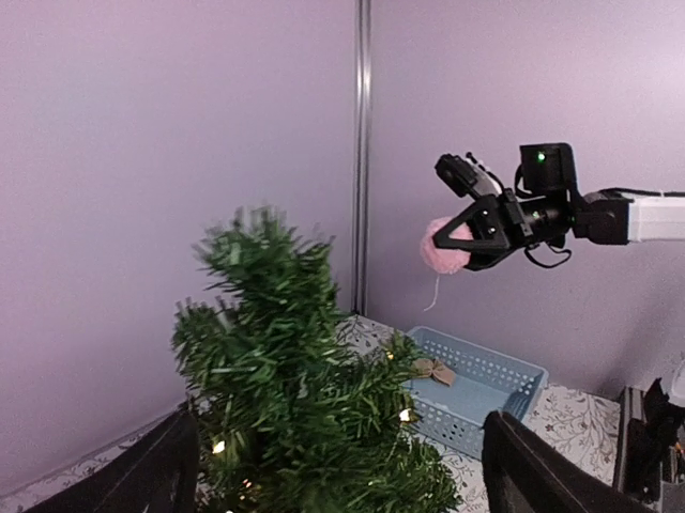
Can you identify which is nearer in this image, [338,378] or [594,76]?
[338,378]

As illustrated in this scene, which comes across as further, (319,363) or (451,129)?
(451,129)

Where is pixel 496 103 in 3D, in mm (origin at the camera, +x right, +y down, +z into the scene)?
(325, -309, 668)

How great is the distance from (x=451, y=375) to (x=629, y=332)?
404mm

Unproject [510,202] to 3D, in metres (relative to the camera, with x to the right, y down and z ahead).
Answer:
(0.186, -0.054, 0.365)

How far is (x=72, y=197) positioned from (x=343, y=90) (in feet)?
2.068

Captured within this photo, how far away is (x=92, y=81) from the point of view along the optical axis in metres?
0.395

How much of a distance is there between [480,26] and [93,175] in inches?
30.48

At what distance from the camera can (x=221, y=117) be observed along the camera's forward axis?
582 millimetres

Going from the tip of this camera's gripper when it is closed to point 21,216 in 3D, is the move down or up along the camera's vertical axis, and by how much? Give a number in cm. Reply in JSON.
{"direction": "up", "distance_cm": 9.9}

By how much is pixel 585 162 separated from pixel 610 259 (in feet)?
0.647

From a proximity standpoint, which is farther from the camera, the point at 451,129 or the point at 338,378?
the point at 451,129

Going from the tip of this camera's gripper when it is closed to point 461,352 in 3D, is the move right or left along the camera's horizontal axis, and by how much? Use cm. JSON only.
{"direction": "right", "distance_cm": 25.0}

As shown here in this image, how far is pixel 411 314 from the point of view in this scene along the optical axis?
36.94 inches

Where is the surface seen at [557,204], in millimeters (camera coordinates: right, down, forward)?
(272, -59, 398)

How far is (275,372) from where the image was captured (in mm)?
182

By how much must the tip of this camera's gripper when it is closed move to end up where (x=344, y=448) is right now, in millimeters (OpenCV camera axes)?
(2, 49, 75)

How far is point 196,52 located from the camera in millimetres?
510

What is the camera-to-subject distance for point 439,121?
0.759 metres

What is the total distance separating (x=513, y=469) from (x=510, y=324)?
0.782m

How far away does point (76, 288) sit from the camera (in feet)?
1.444

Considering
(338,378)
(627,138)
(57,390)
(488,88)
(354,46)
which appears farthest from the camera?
(354,46)

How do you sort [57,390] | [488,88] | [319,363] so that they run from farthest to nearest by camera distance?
[488,88] → [57,390] → [319,363]

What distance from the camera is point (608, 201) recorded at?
348 millimetres

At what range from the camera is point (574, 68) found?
54.3 cm

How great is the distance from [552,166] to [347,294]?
2.247 feet

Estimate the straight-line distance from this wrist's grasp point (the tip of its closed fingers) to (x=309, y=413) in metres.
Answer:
0.116
